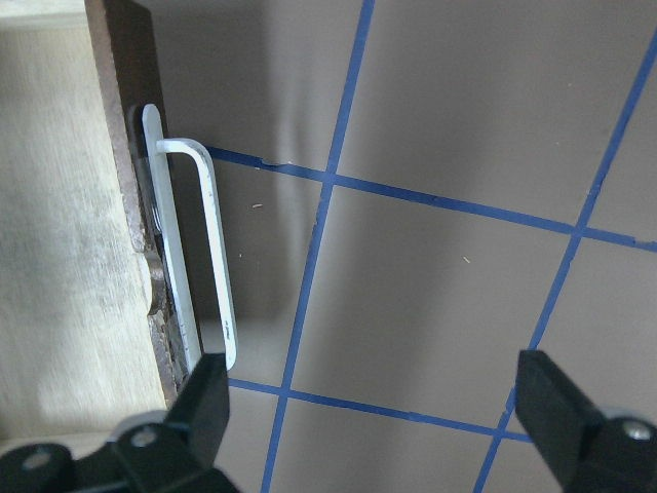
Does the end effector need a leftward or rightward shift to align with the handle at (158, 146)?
The answer is left.
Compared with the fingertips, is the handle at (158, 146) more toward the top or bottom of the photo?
The handle at (158, 146) is nearer the top of the photo than the fingertips.
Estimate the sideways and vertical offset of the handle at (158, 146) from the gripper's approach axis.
Move the gripper 12.0 centimetres to the left and 6.9 centimetres up.
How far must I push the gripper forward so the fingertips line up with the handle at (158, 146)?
Roughly 14.0 centimetres ahead of the tips.
